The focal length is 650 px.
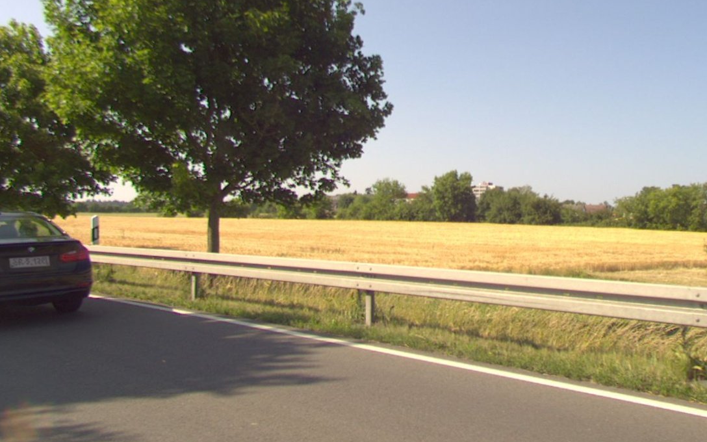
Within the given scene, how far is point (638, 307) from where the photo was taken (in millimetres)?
23271

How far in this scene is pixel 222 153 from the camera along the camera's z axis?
1416cm

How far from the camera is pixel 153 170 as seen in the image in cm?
1473

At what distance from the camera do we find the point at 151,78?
42.5 feet

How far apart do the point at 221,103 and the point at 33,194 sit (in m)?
16.6

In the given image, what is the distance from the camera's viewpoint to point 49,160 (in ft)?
83.1

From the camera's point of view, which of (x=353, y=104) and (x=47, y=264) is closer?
(x=47, y=264)

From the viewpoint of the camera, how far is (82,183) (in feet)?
85.7

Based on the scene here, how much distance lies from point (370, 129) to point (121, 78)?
6.64 meters

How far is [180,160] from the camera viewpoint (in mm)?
16316

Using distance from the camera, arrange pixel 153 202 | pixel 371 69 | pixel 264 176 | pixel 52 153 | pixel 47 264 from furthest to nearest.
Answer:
pixel 52 153
pixel 153 202
pixel 371 69
pixel 264 176
pixel 47 264

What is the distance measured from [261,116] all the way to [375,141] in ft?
16.1

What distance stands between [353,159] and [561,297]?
40.2ft

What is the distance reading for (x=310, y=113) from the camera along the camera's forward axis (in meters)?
14.4

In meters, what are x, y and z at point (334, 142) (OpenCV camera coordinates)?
(-0.44, -1.90, 16.22)

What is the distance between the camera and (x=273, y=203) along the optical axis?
52.6ft

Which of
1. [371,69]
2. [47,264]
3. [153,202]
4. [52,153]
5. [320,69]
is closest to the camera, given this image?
[47,264]

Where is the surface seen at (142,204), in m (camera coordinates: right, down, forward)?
(-5.30, -0.43, 17.50)

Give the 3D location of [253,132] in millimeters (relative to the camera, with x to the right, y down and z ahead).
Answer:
(-2090, -1862, 14277)

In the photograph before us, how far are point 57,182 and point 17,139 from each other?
2.15 meters

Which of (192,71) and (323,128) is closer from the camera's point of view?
(192,71)

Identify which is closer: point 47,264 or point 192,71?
point 47,264

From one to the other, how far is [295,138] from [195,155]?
11.0 ft
